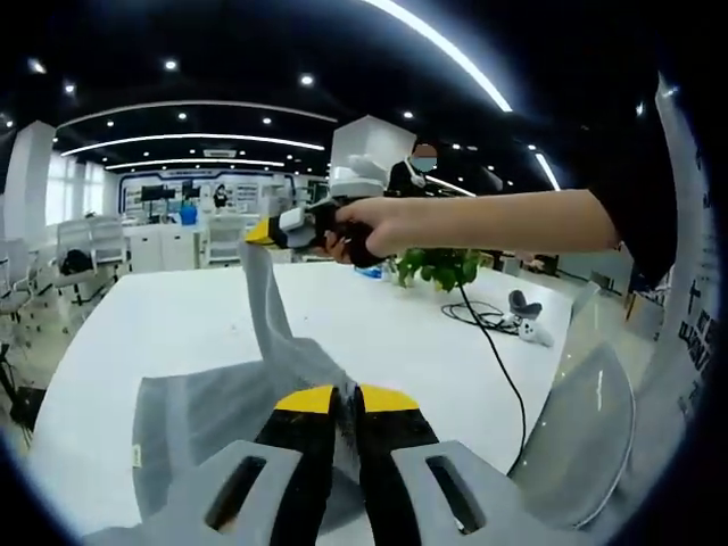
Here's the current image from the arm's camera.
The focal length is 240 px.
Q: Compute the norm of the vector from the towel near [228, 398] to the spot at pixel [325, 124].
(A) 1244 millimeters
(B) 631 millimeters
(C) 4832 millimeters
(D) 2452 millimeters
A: C
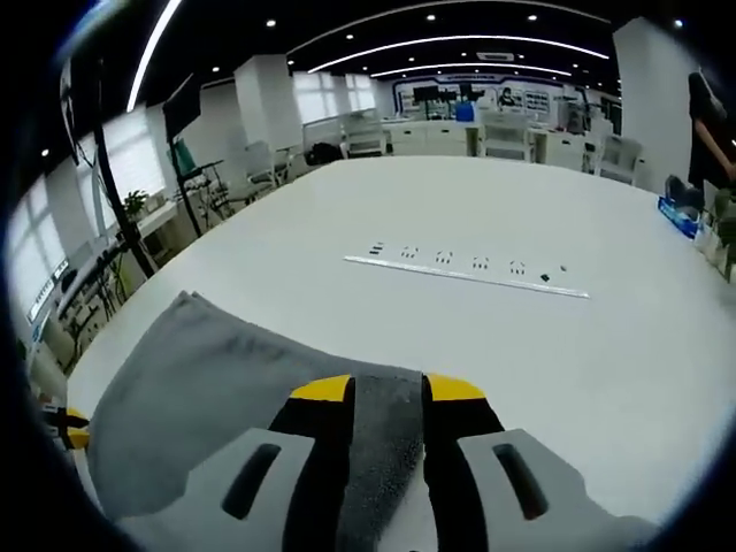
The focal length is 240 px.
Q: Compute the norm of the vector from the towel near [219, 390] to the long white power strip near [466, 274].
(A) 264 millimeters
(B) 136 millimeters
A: A
